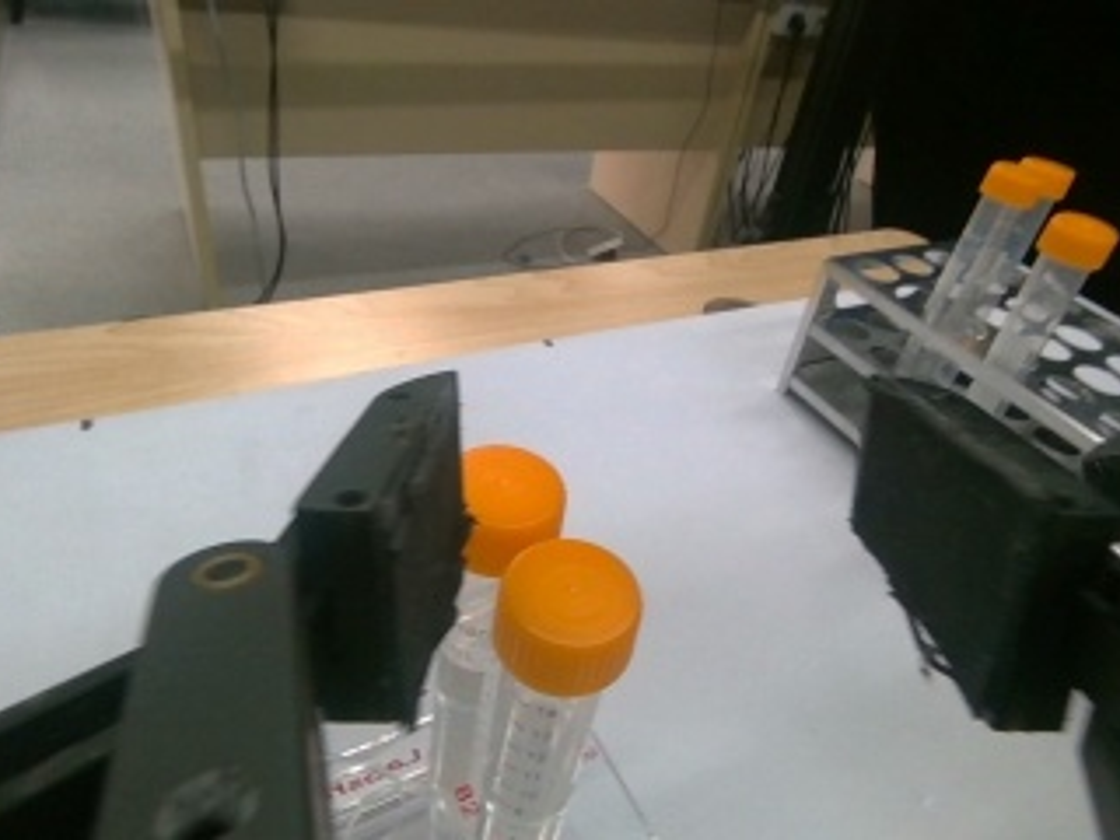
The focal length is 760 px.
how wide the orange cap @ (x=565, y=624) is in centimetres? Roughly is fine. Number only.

2

